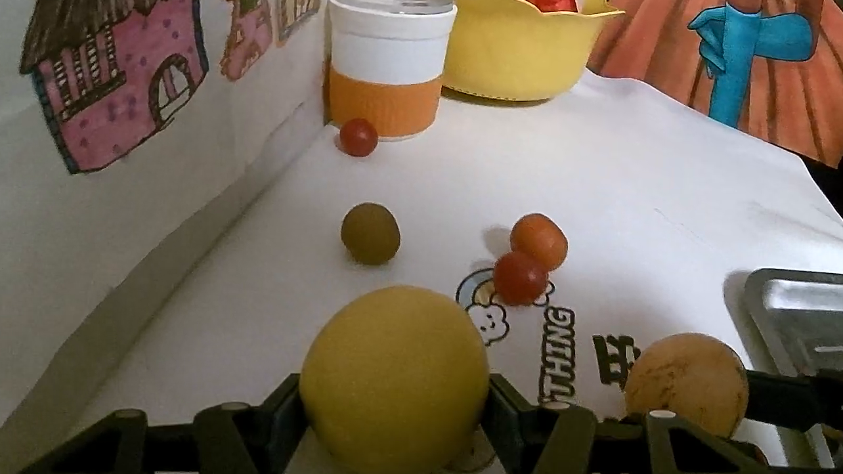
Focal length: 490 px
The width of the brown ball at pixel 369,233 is 1.0 inches.
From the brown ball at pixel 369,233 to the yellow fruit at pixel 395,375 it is 4.4 inches.
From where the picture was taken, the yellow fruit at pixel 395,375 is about 4.8 inches away.
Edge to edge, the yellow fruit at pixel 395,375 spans 2.0 inches.
